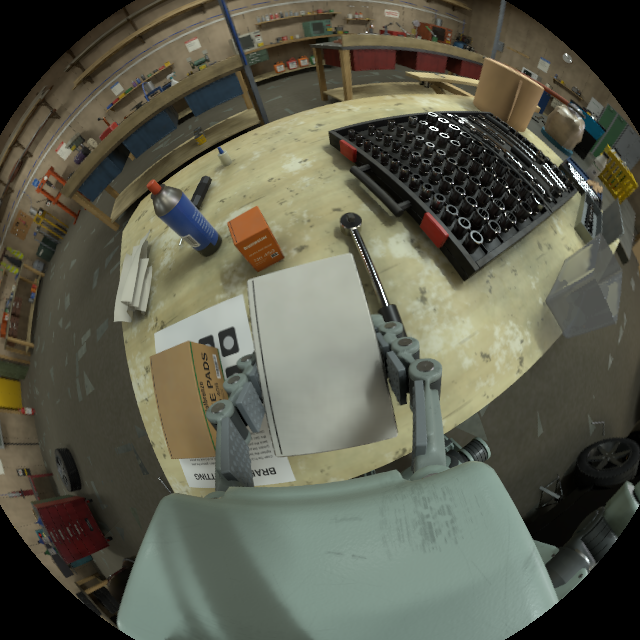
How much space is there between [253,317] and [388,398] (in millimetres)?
89

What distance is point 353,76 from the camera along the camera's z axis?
2220mm

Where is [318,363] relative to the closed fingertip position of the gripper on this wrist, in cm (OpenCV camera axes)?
(-0.1, 0.2, -3.1)

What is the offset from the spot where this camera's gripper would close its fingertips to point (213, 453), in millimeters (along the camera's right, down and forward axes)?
(-128, 138, 64)

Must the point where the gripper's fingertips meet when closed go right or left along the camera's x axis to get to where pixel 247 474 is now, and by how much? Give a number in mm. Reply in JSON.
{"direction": "left", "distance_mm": 29}

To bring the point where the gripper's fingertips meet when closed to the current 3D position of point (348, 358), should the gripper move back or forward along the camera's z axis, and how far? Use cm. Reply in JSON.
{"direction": "back", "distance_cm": 3.2}

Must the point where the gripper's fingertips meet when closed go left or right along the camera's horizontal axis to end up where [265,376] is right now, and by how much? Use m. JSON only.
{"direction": "left", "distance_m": 0.031}

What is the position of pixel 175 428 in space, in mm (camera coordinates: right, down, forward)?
(-189, 142, 225)

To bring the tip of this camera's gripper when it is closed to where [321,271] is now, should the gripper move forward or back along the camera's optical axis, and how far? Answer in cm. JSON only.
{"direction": "back", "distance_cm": 1.8}

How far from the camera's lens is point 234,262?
35.8 cm

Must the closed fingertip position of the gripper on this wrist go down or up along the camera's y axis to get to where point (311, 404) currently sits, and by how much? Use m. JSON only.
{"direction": "down", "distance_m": 0.023}

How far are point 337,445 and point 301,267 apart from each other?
0.10 m

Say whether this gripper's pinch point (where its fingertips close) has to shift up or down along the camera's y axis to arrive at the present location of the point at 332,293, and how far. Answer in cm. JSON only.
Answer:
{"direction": "up", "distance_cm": 3.7}

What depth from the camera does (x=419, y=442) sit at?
0.05 meters

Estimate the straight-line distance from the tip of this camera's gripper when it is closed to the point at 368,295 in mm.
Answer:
188

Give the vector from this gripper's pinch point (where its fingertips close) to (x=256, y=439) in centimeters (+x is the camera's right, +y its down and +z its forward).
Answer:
(-9.2, 15.1, 13.4)

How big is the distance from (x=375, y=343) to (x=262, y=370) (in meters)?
0.06

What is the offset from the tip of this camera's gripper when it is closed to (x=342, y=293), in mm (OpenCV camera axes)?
(12, -37, -23)

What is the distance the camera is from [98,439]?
3.904 feet

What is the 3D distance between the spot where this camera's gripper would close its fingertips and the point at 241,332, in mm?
213
